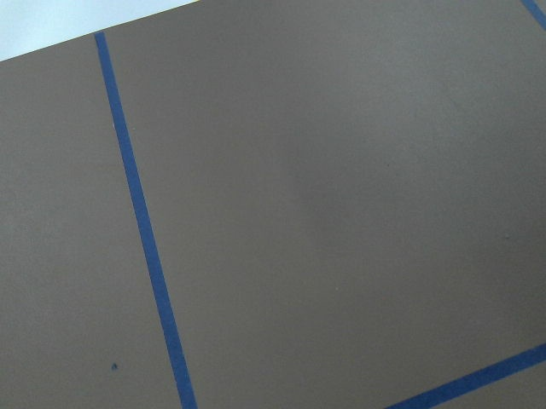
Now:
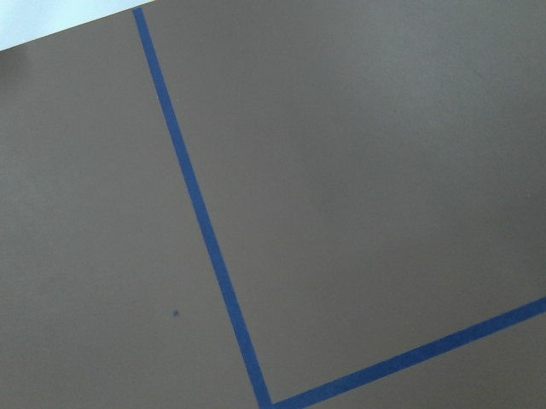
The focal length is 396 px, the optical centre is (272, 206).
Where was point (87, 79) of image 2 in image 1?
[41, 107]
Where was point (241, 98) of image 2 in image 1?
[200, 127]
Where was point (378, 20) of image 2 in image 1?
[348, 46]
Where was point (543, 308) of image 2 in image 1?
[523, 366]
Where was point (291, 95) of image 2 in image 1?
[253, 125]
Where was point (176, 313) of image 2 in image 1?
[114, 366]
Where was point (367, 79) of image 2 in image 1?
[334, 108]
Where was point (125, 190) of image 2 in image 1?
[71, 226]
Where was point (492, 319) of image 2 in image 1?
[465, 378]
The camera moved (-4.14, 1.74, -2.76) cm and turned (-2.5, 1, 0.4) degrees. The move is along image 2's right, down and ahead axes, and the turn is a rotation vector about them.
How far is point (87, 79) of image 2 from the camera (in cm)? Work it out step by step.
Same point in image 1: (41, 107)
Lens distortion: small
With the camera's turn undone = (41, 107) rotated by (2.5, -1, -0.4) degrees = (28, 89)
Disparity in x = 28 - 87 = -59 px
Pixels from centre = 28 - 272 = -244 px
Depth = (focal length · move right - pixels from centre · move ahead) / disparity = (396 · (-4.14) - (-244) · (-2.76)) / (-59) = (-1639.44 - 673.44) / (-59) = -2312.88 / (-59) = 39.2 cm
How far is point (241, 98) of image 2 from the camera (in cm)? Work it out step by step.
Same point in image 1: (200, 127)
Lens distortion: small
With the camera's turn undone = (200, 127) rotated by (2.5, -1, -0.4) degrees = (191, 109)
Disparity in x = 191 - 241 = -50 px
Pixels from centre = 191 - 272 = -81 px
Depth = (focal length · move right - pixels from centre · move ahead) / disparity = (396 · (-4.14) - (-81) · (-2.76)) / (-50) = (-1639.44 - 223.56) / (-50) = -1863 / (-50) = 37.3 cm
